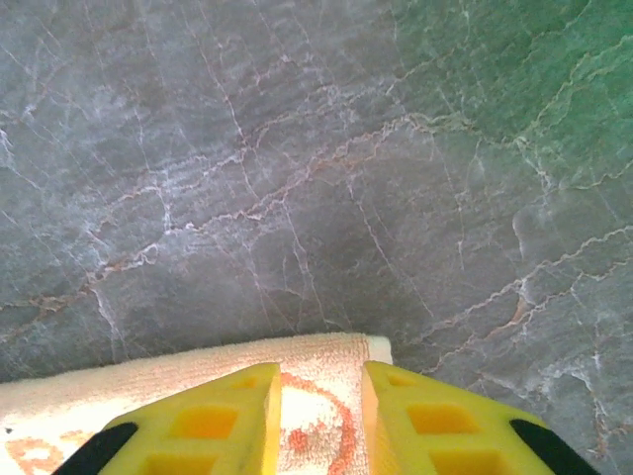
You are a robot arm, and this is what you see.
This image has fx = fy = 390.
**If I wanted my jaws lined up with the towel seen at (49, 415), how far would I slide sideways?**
left by 9 centimetres

